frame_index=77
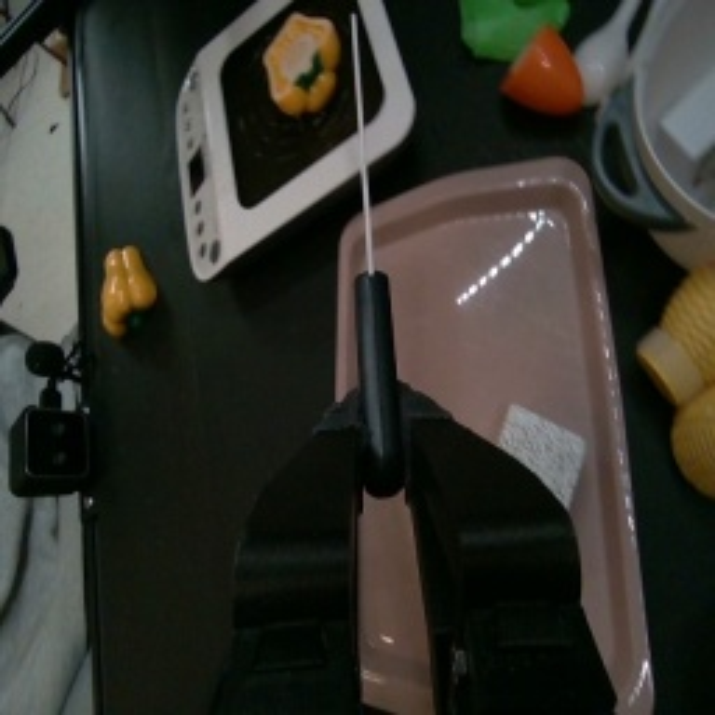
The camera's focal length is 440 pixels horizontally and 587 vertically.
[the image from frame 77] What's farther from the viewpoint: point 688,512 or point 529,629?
point 688,512
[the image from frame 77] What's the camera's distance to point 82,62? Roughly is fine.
about 48 centimeters
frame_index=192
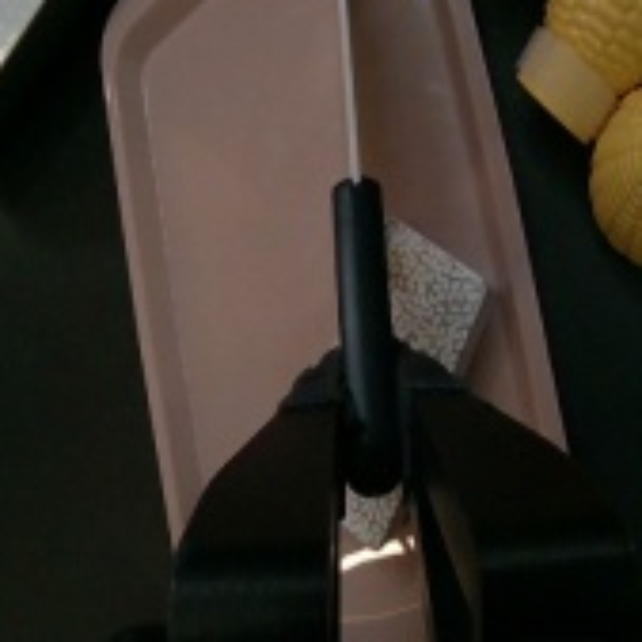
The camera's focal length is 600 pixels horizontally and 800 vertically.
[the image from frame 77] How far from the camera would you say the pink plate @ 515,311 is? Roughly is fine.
about 24 centimeters
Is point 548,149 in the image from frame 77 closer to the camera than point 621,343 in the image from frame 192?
no
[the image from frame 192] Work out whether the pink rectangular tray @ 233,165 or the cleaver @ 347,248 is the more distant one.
the pink rectangular tray
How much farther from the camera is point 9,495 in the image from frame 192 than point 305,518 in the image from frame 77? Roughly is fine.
21 centimeters
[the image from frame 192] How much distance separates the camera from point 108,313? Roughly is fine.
about 26 centimeters
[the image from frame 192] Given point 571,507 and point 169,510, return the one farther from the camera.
point 169,510
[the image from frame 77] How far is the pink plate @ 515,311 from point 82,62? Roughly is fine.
about 51 centimeters
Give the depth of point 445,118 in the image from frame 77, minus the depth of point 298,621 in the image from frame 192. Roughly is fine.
22 centimeters
